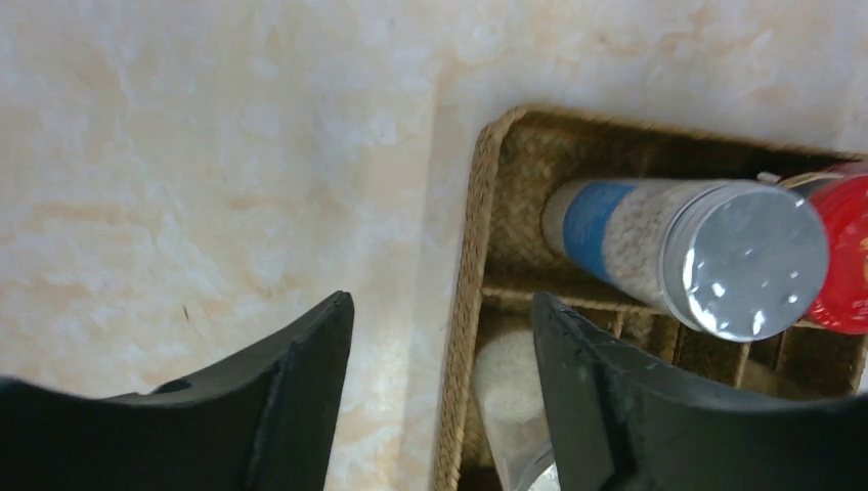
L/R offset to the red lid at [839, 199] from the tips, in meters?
0.155 meters to the right, roughly.
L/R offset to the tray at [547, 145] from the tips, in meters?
0.070 meters to the right, roughly.
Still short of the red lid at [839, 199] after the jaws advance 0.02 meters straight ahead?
Yep.
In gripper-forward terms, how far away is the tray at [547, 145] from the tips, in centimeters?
15.9 centimeters more.
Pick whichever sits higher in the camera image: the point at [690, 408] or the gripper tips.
The gripper tips are higher in the camera image.
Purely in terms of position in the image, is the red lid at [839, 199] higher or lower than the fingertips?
In the image, the red lid at [839, 199] appears higher than the fingertips.
